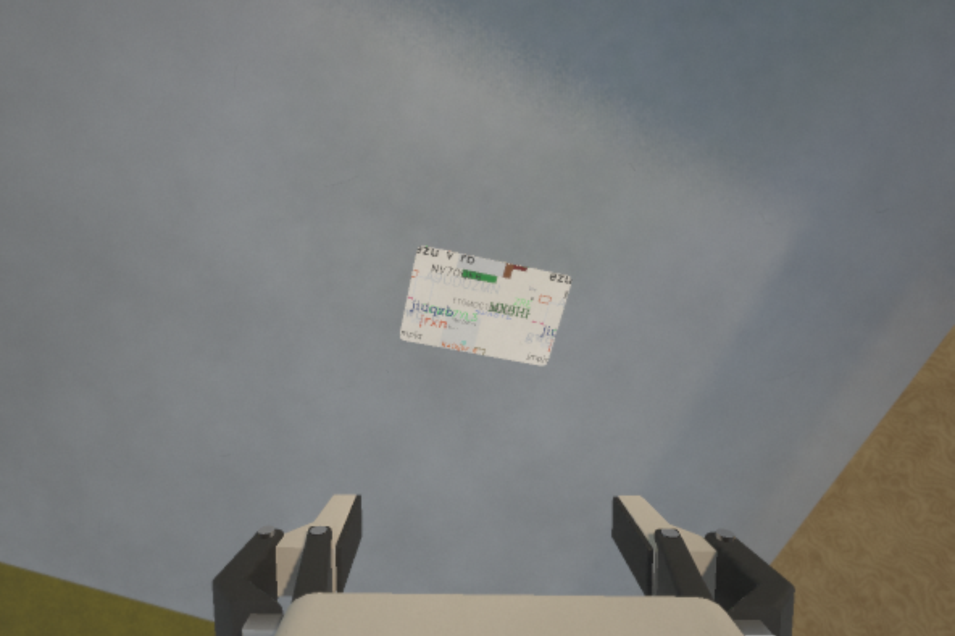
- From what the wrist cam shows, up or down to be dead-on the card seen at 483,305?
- Up.
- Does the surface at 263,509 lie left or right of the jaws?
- Left.
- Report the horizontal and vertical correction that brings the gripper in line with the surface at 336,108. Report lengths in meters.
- Left 0.068 metres and up 0.158 metres.
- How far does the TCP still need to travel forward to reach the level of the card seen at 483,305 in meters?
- 0.113 metres.
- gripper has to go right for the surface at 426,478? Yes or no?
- No.
